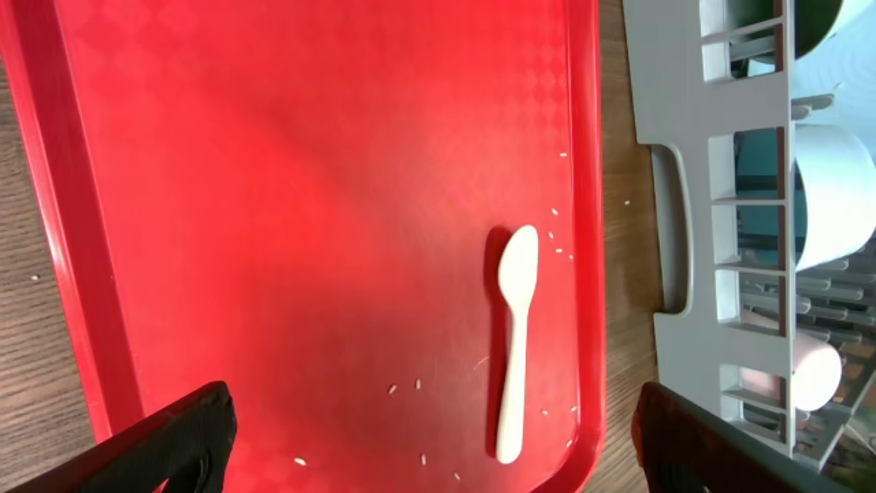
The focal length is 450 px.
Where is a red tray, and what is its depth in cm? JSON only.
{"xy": [299, 151], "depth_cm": 20.4}
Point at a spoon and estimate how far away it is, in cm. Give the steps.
Location: (518, 264)
Opposite edges: (515, 459), (518, 230)
Apparent size = sqrt((518 - 515)**2 + (459 - 230)**2) = 229 px
Actual size ~ 15.4 cm
Depth = focal length * actual size / apparent size = 450 * 15.4 / 229 = 30.3 cm
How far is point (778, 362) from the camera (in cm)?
33.2
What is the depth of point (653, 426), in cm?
8.8
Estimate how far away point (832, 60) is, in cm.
36.7
